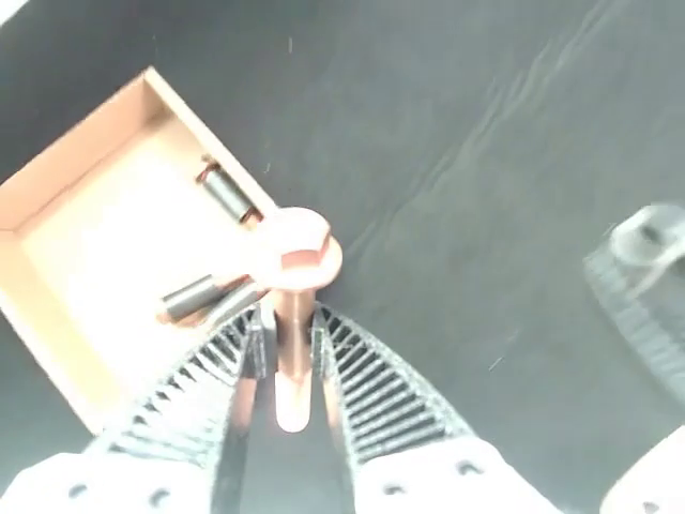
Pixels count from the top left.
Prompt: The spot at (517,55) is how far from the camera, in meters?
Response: 0.360 meters

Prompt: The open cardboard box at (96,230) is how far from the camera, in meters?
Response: 0.361 meters

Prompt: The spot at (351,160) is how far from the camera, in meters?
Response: 0.355 meters

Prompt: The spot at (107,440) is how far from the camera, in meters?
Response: 0.084 meters

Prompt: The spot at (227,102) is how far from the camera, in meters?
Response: 0.386 meters

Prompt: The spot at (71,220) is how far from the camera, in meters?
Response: 0.367 meters

